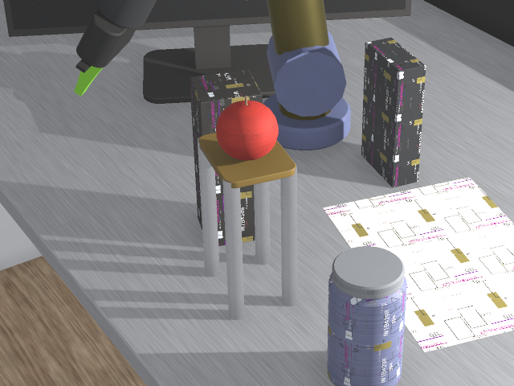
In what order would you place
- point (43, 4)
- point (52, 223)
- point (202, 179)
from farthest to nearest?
1. point (43, 4)
2. point (52, 223)
3. point (202, 179)

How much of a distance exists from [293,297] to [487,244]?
0.263 metres

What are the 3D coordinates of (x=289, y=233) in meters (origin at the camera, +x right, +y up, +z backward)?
(0.035, -0.044, -1.217)

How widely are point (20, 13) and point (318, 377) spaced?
2.611ft

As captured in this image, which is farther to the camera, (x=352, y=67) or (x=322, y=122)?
(x=352, y=67)

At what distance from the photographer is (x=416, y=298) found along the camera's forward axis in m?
1.279

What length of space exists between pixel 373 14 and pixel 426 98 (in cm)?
15.6

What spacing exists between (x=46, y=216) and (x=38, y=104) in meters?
0.307

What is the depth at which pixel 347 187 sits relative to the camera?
147.8cm

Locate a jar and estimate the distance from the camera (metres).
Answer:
[366,318], 1.084 metres

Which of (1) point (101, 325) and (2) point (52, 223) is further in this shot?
(2) point (52, 223)

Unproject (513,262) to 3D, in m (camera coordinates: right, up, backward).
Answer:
(0.305, -0.083, -1.333)

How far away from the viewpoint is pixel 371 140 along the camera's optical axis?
150.2cm

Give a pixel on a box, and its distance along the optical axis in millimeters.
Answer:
(393, 111), 1421 millimeters

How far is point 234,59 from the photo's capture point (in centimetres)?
178.2

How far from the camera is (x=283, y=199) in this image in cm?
119.5

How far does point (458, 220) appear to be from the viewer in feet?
4.620

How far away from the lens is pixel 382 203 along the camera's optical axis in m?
1.444

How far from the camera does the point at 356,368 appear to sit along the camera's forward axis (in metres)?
1.121
